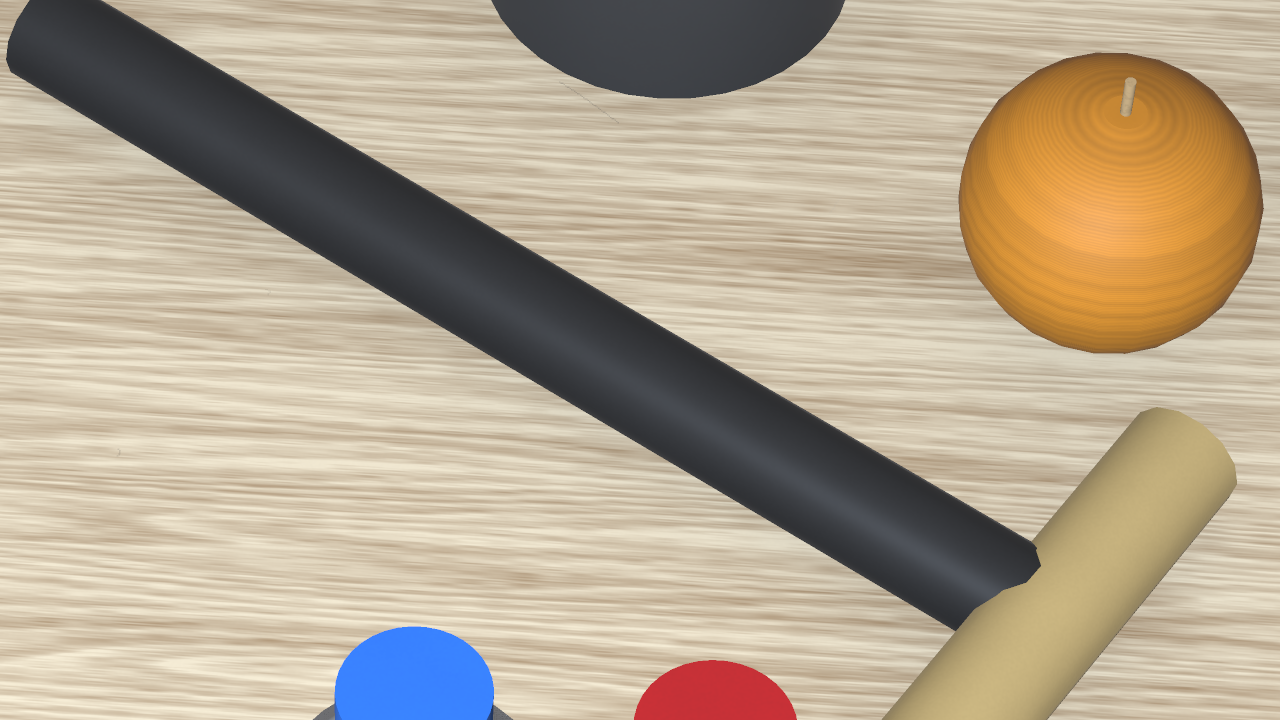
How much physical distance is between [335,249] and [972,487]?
0.497 feet

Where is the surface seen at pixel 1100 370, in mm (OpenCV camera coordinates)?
(103, 2, 1240)

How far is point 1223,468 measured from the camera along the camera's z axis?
1199mm

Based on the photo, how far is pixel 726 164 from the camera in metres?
1.273

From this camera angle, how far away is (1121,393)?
123.6cm

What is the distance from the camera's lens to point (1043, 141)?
3.953 feet

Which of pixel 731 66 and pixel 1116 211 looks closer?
pixel 1116 211

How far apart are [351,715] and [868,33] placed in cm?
31.8

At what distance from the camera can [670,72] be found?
127.7cm

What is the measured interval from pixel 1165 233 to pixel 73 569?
24.7 cm

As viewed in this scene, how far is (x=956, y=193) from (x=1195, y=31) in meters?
0.078

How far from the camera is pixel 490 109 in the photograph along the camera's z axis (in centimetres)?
128.0

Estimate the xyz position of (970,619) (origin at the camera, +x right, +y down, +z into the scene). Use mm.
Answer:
(70, 55, 1171)

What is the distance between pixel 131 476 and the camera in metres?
1.211

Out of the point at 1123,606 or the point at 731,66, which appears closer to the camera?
the point at 1123,606

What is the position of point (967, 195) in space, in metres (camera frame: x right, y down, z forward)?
(0.072, -0.036, 1.221)

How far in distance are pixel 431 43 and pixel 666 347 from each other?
0.406ft

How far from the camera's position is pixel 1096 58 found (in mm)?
1222

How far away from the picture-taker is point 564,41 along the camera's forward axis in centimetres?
128.0

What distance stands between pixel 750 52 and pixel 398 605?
169mm
